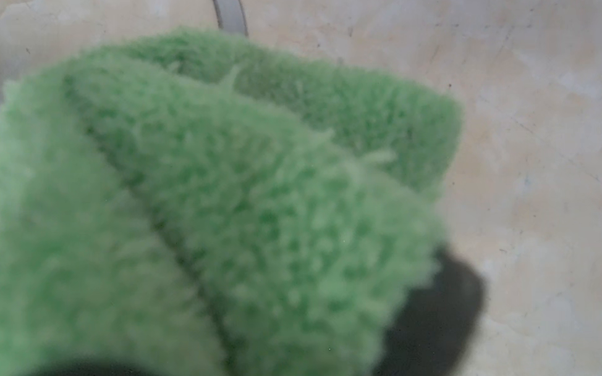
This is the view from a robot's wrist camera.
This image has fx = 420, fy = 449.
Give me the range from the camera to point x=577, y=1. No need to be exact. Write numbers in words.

Twenty-two centimetres.

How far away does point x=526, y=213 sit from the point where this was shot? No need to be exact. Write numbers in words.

Twenty-three centimetres.

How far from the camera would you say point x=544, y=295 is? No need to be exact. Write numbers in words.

Twenty-four centimetres.

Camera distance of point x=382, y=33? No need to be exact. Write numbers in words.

Twenty-two centimetres.

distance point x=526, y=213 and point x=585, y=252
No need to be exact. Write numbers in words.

Three centimetres.

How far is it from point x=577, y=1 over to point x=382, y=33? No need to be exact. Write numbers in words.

Ten centimetres.

